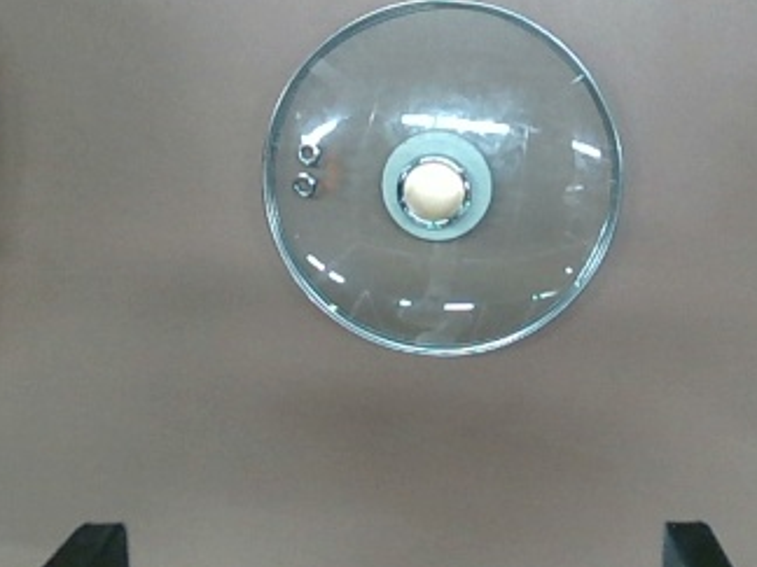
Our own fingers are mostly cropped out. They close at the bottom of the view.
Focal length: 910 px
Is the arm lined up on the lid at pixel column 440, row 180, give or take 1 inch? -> No
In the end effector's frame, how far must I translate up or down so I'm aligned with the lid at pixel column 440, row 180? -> 41 millimeters up
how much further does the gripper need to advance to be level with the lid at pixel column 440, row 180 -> 394 millimeters
